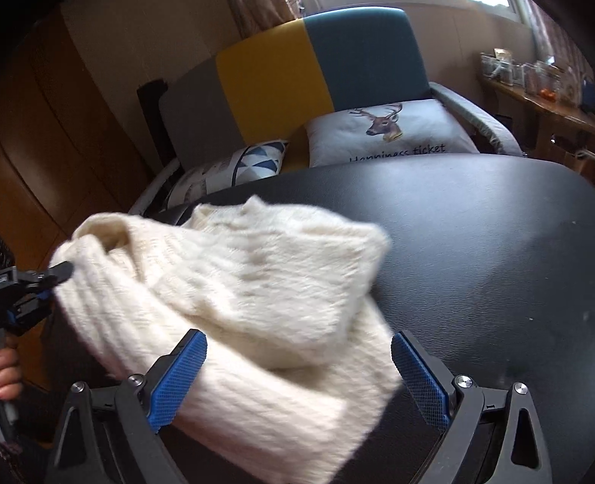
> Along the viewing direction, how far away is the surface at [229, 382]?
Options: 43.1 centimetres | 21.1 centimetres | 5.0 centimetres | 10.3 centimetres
10.3 centimetres
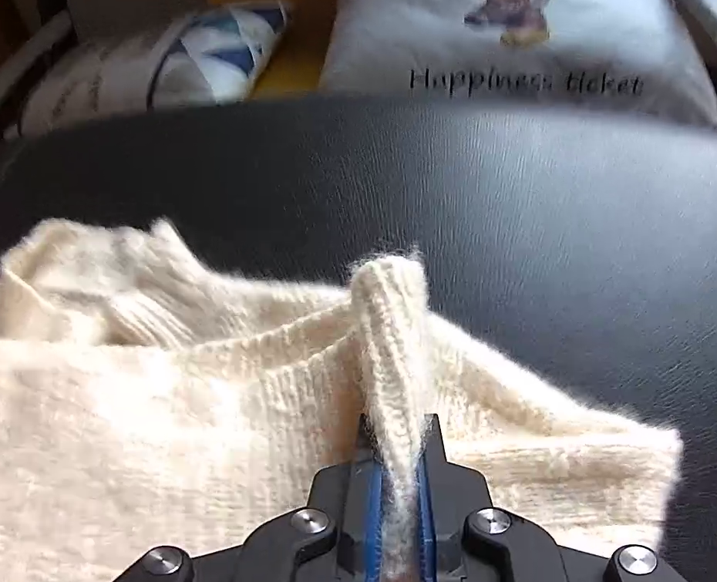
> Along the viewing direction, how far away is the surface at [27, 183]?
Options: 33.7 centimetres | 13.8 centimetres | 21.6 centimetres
33.7 centimetres
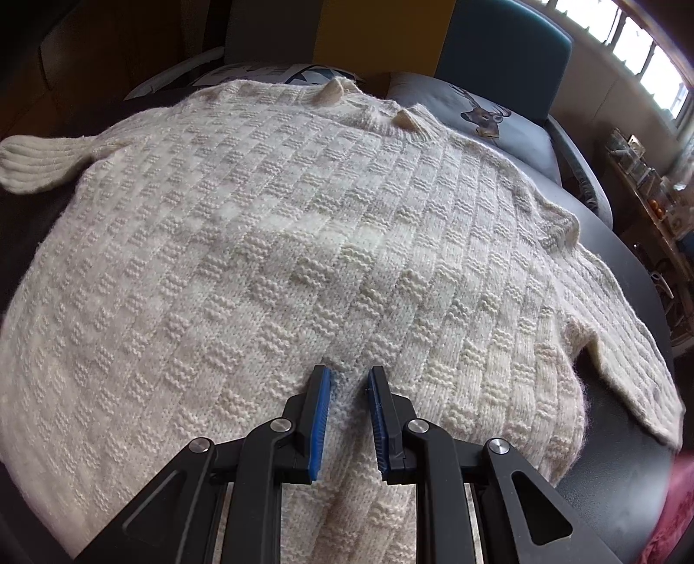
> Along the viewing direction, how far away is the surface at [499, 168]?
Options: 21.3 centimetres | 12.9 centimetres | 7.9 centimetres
21.3 centimetres
